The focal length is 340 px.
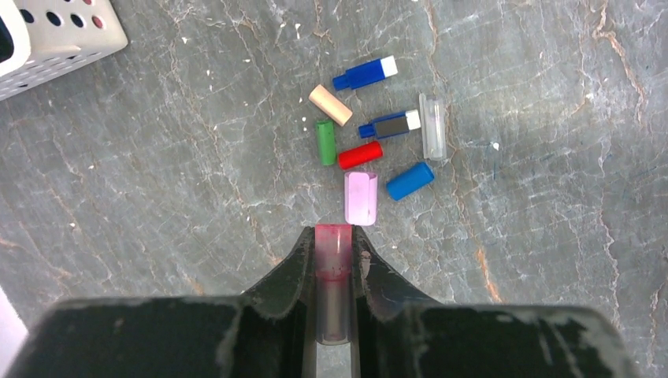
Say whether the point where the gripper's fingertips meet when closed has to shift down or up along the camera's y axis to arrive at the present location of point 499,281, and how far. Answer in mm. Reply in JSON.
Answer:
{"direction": "down", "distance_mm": 53}

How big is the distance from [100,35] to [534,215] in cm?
31.7

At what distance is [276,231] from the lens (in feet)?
0.950

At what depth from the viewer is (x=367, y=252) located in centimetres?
10.9

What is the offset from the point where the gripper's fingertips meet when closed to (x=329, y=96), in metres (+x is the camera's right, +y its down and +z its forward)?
(-0.004, -0.081, 0.078)

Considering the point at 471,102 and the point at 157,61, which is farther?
the point at 157,61

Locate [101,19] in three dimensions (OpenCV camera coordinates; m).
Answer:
(-0.158, -0.113, 0.224)

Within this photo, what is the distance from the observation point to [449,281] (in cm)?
27.5

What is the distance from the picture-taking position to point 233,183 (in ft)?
0.913

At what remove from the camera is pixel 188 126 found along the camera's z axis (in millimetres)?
265

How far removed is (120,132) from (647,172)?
15.14 inches

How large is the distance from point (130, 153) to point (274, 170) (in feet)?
0.428

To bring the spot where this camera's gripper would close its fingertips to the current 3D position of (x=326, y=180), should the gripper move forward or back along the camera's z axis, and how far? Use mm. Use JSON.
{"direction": "forward", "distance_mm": 111}

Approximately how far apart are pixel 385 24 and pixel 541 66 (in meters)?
0.096

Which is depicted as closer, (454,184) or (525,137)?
(525,137)

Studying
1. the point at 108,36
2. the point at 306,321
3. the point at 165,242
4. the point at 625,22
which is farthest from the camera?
the point at 165,242

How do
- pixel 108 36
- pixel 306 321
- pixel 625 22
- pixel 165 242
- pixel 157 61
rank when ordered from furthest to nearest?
pixel 165 242 > pixel 157 61 > pixel 108 36 > pixel 625 22 > pixel 306 321

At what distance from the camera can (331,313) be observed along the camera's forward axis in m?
0.109

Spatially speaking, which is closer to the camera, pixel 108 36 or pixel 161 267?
pixel 108 36

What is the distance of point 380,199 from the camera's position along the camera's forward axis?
25.7cm

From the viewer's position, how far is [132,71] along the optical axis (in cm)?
25.6

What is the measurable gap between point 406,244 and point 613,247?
14.2cm

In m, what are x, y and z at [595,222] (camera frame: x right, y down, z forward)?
(0.176, 0.022, 0.231)

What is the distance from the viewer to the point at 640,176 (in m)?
0.214

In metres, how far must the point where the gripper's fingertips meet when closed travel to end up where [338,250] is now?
0.038

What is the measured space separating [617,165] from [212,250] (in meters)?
0.318

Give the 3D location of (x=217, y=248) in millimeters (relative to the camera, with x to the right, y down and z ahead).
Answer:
(-112, 53, 310)
